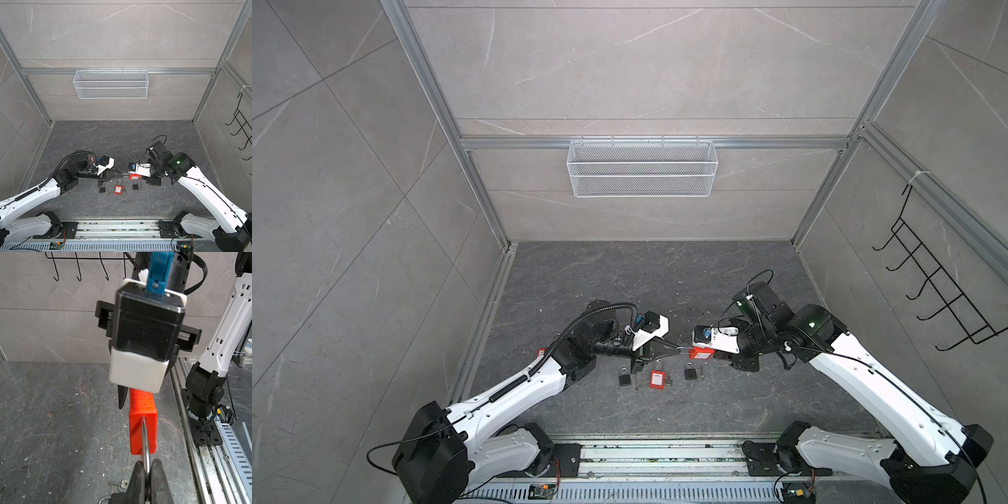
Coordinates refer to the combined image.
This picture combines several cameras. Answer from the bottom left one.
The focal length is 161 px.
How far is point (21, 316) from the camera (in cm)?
61.7
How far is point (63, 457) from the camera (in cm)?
36.2
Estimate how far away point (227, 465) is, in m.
0.363
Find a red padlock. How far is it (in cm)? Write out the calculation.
Position in the image: (136, 434)
Edge pixels: (129, 422), (157, 422)
Size in pixels = 157 - 129 = 28 px
Actual size: about 2.0 cm
Distance from the camera = focal length * actual size / size in pixels = 161 * 2.0 / 28 = 11.5 cm
